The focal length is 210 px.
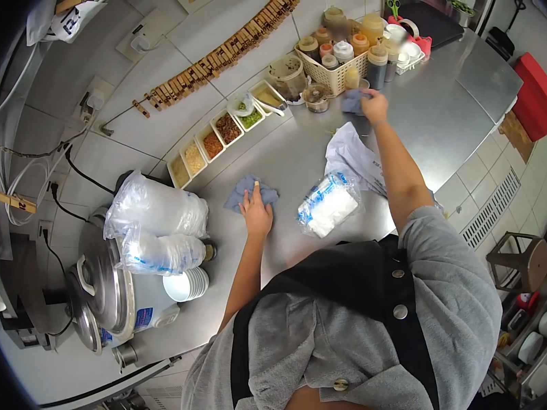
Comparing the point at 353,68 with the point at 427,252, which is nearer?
the point at 427,252

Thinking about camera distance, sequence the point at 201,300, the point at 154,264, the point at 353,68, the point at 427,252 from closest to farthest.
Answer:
the point at 427,252 < the point at 154,264 < the point at 353,68 < the point at 201,300

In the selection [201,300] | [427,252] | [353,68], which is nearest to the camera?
[427,252]

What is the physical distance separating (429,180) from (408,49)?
44.6 centimetres

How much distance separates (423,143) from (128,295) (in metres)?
0.930

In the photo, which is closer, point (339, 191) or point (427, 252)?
point (427, 252)

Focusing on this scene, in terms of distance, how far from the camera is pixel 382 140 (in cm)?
39.5

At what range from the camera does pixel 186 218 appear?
55.9cm

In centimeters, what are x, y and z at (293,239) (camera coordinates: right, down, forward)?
(5.4, 9.6, 57.2)

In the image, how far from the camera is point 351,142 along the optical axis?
50.6cm

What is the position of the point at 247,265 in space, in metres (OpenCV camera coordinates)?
(-0.063, 0.140, 0.476)

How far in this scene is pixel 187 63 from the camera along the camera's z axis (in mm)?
410

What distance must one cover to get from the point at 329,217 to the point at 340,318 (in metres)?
0.367

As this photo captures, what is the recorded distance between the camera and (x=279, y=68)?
1.788 feet

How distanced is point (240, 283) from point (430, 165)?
23.49 inches

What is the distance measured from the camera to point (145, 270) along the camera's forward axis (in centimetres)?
39.7

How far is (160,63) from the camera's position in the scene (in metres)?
0.356

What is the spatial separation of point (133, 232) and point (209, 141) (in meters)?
0.390

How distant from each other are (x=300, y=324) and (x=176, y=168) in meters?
0.653

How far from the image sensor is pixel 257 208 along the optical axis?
558 mm

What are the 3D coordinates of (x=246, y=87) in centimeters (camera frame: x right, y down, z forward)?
(-9.1, -36.5, 58.0)

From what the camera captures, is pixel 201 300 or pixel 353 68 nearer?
pixel 353 68

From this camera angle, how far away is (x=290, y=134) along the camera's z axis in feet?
2.151
